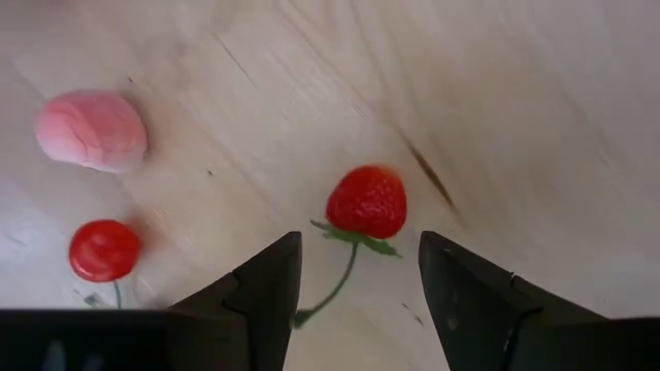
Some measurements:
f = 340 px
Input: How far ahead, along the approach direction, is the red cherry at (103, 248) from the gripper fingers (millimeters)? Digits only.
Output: 17
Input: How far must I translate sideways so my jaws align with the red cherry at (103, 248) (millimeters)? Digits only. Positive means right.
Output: -100
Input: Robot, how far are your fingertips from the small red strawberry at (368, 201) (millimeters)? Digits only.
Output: 19
